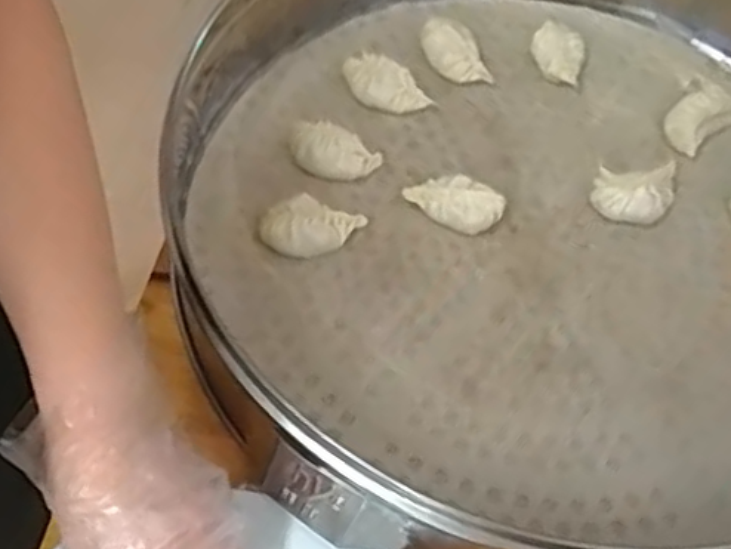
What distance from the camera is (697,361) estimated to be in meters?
0.603

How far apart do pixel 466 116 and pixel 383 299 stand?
0.586 feet

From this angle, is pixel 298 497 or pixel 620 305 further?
pixel 620 305

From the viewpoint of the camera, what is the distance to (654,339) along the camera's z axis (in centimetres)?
61.1

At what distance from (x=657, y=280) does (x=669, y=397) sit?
0.303 ft

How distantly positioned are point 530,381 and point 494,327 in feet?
0.140

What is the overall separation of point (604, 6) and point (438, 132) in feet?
0.674

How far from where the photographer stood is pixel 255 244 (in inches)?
24.44

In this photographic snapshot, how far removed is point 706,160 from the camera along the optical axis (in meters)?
0.697

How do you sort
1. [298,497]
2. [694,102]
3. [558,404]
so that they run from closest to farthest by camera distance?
[298,497]
[558,404]
[694,102]

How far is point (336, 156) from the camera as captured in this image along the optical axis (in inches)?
25.43

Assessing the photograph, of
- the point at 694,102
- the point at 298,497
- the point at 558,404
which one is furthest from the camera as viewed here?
the point at 694,102

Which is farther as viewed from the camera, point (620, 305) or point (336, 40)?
point (336, 40)

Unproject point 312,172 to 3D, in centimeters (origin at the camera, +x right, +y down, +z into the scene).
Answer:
(-4.1, -7.2, 65.3)

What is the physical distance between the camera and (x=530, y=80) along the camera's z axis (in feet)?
2.435

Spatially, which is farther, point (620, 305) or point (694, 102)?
point (694, 102)

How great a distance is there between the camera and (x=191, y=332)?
0.559 meters

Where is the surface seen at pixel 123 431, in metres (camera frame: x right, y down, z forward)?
(-0.117, 0.076, 0.403)

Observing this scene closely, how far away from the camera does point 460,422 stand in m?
0.561

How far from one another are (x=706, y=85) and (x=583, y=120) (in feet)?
0.305

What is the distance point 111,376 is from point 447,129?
1.246 ft

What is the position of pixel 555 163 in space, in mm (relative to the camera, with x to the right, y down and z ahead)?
(141, -80, 701)

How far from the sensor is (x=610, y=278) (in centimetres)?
63.9
